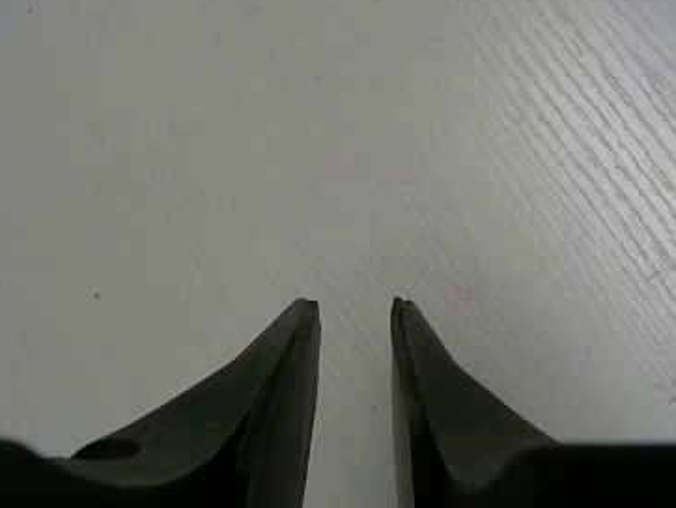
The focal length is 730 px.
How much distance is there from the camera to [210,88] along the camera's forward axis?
11.65 inches

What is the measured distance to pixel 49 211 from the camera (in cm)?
31.8

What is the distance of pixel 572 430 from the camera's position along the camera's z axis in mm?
241

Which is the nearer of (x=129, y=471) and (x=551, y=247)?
(x=129, y=471)

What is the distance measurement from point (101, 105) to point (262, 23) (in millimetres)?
78

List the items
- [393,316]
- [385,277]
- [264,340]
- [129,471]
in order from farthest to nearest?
[385,277]
[393,316]
[264,340]
[129,471]

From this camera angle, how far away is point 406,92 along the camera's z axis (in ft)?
0.880

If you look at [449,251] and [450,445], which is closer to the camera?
[450,445]

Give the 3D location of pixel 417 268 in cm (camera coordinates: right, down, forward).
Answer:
(2.9, 0.5, 26.2)

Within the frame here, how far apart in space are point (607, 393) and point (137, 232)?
191 mm

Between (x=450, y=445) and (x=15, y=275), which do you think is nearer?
(x=450, y=445)

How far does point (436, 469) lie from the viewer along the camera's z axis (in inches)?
2.94

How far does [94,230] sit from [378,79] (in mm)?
134

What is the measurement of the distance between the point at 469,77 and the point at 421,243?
63 mm

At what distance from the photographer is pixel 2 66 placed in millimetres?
332

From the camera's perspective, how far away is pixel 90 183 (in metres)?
0.311

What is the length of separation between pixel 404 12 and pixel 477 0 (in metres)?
0.027

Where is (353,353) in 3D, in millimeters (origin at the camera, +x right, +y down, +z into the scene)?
(6, 36, 268)

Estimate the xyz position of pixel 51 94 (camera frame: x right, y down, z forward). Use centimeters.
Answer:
(-12.4, -6.9, 32.2)

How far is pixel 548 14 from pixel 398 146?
0.071 m

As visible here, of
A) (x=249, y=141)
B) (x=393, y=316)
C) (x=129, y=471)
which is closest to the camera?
(x=129, y=471)

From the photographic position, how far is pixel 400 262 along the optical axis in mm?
264

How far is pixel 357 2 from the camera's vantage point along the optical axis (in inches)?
10.91
